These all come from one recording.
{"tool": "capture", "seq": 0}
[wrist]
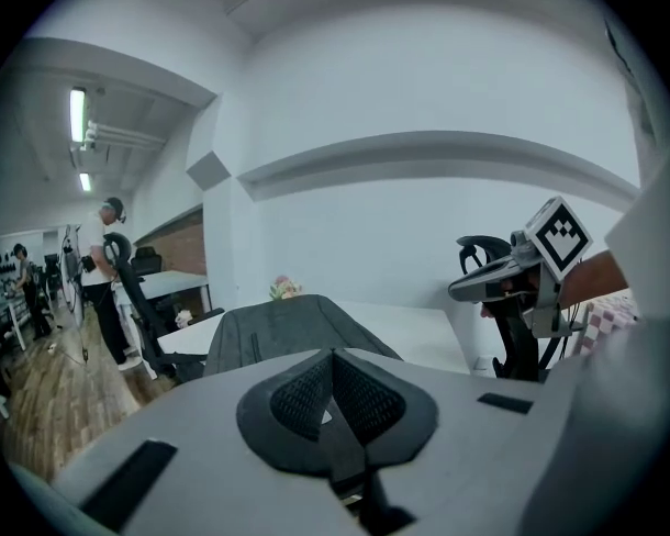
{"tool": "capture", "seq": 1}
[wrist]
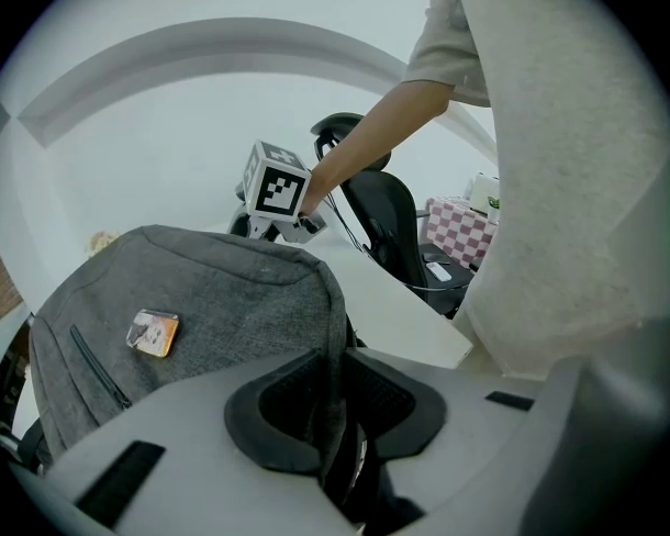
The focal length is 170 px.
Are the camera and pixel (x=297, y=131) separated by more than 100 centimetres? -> no
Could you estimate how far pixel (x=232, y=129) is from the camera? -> 44.6 centimetres
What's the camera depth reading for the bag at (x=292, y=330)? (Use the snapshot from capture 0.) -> 35.3 centimetres
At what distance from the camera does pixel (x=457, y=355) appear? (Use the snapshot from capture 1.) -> 14.6 centimetres
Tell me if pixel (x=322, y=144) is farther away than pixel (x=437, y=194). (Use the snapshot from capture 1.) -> no
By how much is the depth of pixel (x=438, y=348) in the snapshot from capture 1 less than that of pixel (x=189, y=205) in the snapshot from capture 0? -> 106.7 centimetres
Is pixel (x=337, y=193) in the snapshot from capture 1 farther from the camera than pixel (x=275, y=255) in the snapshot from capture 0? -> no
